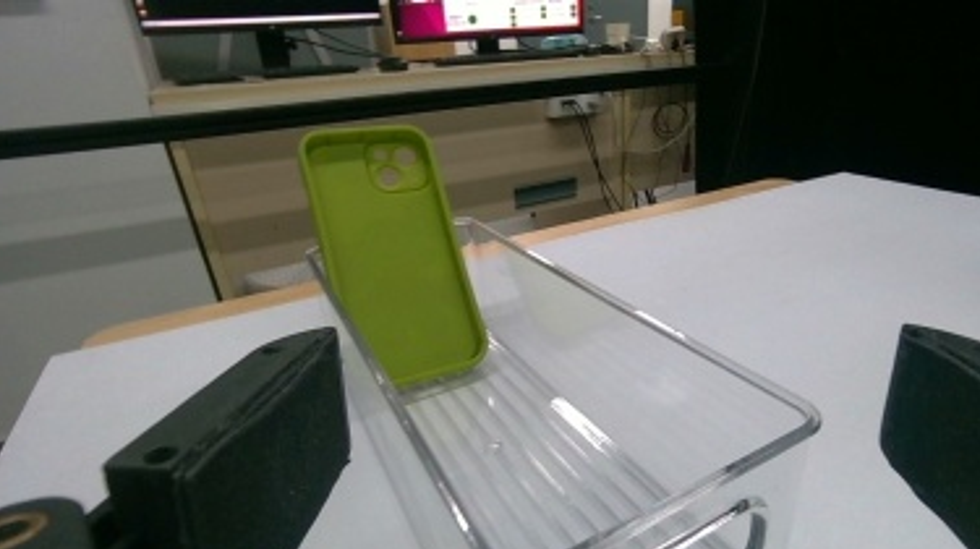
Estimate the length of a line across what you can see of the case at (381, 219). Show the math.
Actual span ≈ 15.4 cm
Edge pixels: (354, 128), (430, 381)
Span in pixels = √((430 - 354)² + (381 - 128)²) = 264 px
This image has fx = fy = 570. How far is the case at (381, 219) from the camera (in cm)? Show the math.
Depth = focal length · actual span / span in pixels = 570 · 15.4 / 264 = 33.2 cm
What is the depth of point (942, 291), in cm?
39.3
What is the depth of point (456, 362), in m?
0.318
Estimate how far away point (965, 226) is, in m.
0.511
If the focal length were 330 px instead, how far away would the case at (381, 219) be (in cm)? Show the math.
Depth = focal length · actual span / span in pixels = 330 · 15.4 / 264 = 19.2 cm
